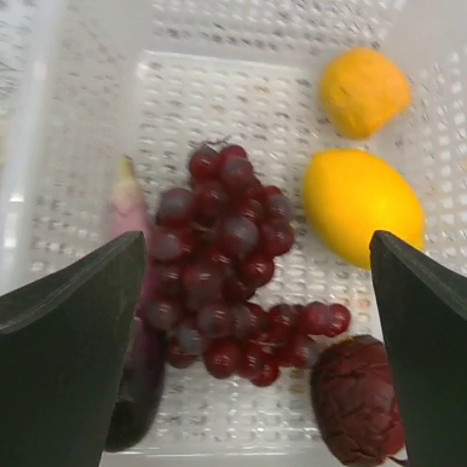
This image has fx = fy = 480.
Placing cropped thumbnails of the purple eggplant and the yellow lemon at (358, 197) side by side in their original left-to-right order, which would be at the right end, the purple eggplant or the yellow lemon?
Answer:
the yellow lemon
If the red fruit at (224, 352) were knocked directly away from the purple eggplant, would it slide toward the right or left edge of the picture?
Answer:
right
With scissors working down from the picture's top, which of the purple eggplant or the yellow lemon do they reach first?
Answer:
the yellow lemon
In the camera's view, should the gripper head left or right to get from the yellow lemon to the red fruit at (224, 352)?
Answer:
left
